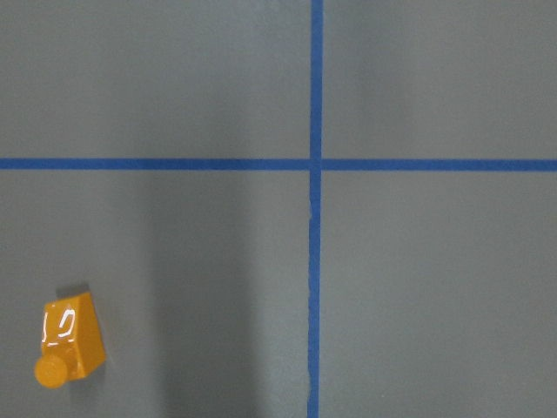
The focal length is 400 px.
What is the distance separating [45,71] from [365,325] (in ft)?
1.167

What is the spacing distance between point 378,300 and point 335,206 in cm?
8.9

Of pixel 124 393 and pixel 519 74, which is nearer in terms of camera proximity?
pixel 519 74

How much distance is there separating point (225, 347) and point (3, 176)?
250 millimetres

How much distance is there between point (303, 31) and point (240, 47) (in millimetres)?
55

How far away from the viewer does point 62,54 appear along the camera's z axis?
13.77 inches

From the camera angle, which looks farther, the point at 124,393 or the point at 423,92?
the point at 124,393

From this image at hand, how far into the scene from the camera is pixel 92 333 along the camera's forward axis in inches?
13.65

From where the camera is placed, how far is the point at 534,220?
34.0 centimetres

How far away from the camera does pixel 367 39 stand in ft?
1.111

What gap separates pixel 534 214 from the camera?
34.0cm

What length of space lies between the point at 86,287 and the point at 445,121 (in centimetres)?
34.4

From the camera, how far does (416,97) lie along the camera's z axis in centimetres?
33.9

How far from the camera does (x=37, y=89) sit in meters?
0.352

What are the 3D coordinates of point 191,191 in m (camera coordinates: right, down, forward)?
(-0.077, -0.014, 0.351)

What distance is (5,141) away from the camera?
0.355 m

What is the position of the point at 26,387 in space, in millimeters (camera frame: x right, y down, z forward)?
(-231, 164, 365)

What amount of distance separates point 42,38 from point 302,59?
8.97 inches

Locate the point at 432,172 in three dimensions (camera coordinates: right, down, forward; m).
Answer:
(0.129, -0.030, 0.342)

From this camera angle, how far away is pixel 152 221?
1.159ft
